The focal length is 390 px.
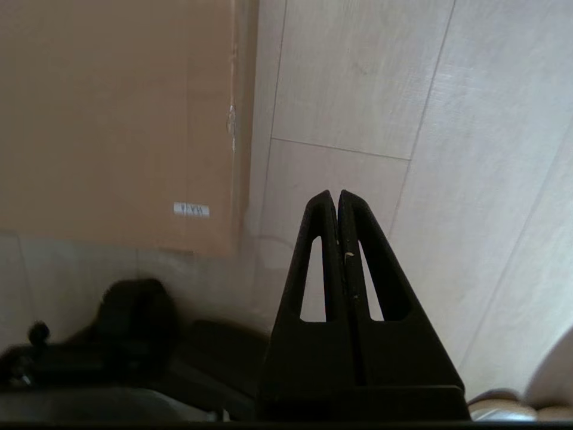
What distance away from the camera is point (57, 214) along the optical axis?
0.478 meters

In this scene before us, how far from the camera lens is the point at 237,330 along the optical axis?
64.9cm

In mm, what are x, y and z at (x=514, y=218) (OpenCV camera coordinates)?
(337, 5, 547)

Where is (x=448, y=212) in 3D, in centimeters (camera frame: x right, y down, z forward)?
(24.1, -0.3, 55.6)

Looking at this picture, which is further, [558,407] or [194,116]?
[558,407]

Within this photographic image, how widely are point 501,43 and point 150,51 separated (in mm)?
418

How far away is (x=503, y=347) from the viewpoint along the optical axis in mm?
642

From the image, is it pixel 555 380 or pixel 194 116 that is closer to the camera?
pixel 194 116

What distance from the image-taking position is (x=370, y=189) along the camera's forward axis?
22.00 inches

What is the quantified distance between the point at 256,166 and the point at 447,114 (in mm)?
275

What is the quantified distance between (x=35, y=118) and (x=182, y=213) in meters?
0.192

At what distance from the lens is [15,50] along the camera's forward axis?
41.6cm

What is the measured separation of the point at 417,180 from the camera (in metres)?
0.548

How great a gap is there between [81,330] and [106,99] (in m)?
0.513

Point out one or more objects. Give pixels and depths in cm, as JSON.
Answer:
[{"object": "shoebox", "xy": [82, 119], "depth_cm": 43.9}]

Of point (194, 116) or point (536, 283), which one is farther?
point (536, 283)

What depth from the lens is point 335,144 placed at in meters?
0.539

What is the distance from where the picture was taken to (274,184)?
57.5 centimetres
